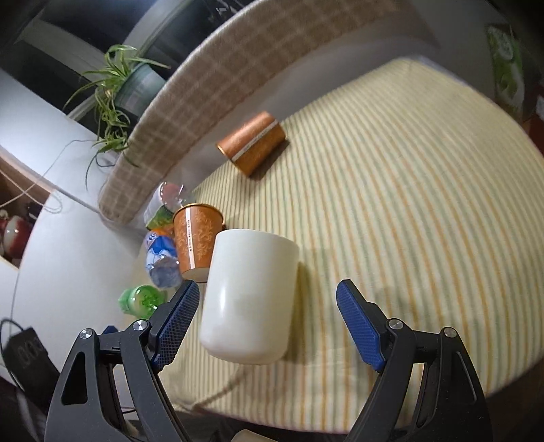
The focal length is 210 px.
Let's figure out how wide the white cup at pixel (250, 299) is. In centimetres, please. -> It measures about 6.6 centimetres.
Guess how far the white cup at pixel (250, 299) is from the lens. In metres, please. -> I'd estimate 0.131 metres.
